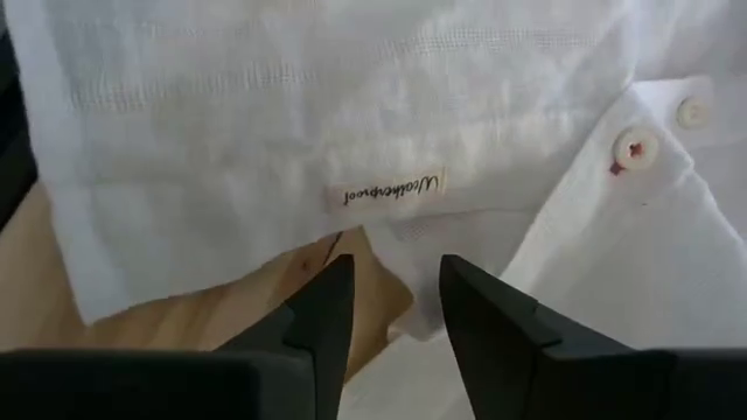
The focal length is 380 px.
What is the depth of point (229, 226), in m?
0.098
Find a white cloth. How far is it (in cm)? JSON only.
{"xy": [227, 111], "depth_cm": 9.5}
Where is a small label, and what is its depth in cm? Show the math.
Pixel: (421, 187)
Edge pixels: (329, 201), (445, 182)
Size in pixels = √((445 − 329)² + (201 − 182)²) = 118 px
Actual size ≈ 3.5 cm
Depth = focal length × actual size / size in pixels = 380 × 3.5 / 118 = 11.3 cm
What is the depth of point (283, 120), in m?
0.099
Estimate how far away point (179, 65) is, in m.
0.090
